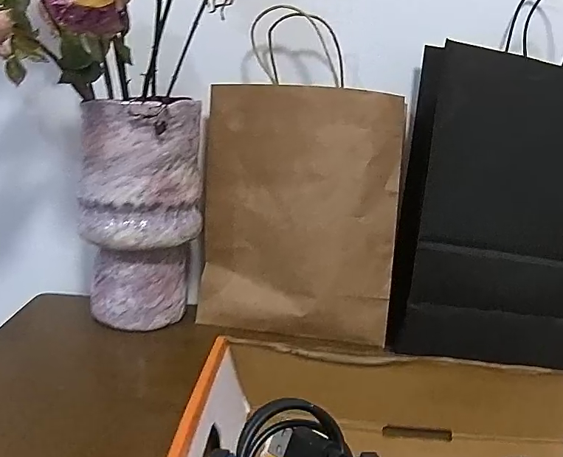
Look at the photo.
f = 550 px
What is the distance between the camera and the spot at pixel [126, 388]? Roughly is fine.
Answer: 0.45 metres
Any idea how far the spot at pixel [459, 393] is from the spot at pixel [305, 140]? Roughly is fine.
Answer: 0.30 metres
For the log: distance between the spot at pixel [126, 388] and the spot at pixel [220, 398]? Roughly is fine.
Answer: 0.14 metres
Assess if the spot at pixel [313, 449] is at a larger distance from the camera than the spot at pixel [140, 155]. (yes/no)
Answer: no
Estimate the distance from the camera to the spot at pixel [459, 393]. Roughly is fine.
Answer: 0.41 metres
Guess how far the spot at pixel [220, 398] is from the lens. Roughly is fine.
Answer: 0.36 metres
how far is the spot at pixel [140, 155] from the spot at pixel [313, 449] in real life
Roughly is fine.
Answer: 0.41 metres
